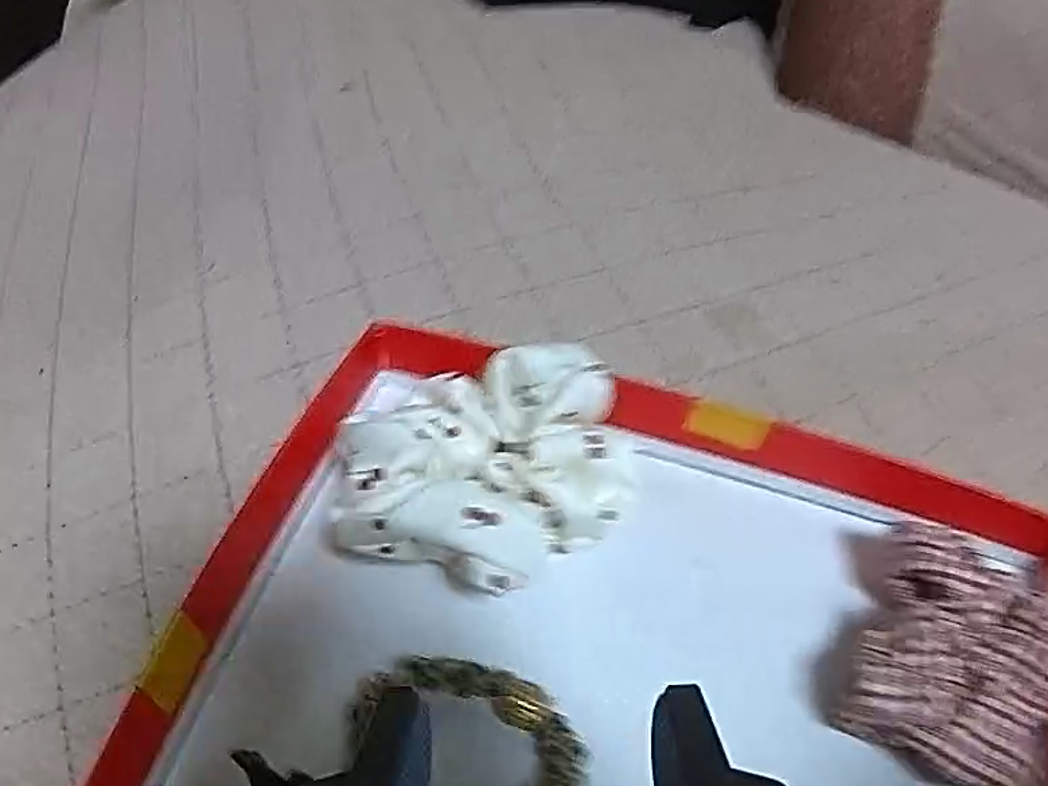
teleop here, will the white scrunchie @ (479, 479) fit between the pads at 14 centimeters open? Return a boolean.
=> true
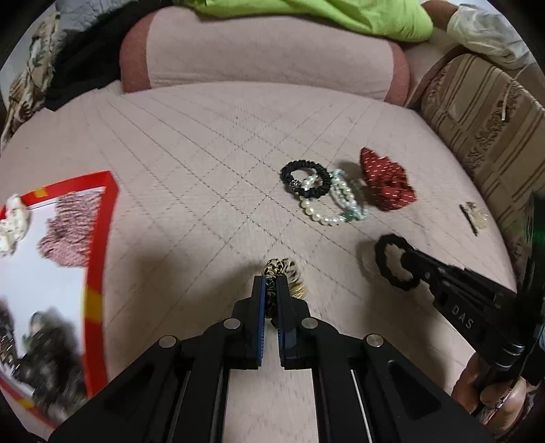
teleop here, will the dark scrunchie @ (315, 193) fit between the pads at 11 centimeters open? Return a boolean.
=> true
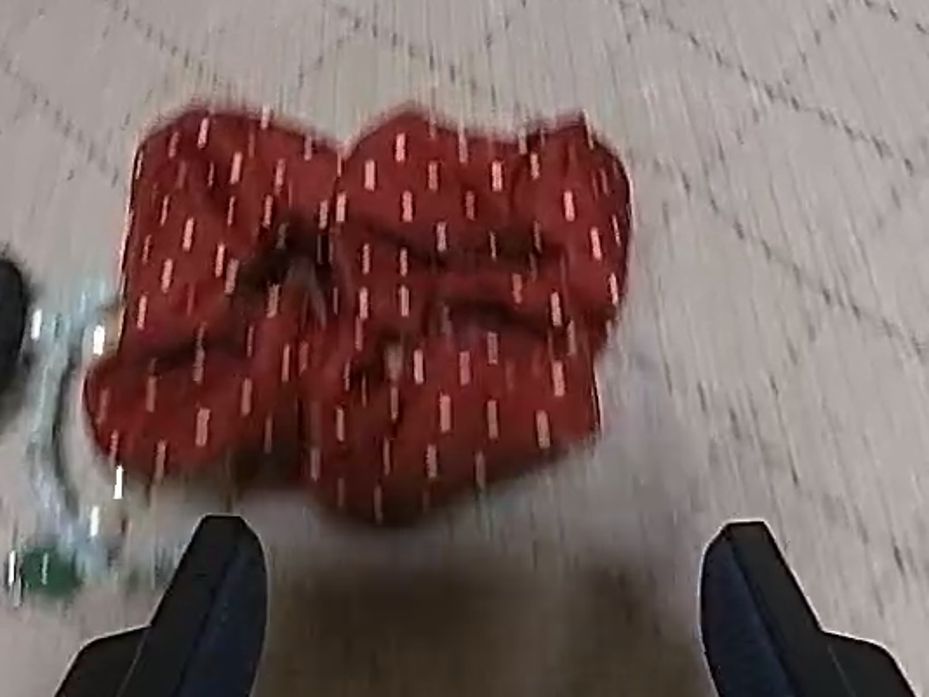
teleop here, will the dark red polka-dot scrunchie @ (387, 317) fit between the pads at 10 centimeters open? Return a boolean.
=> true
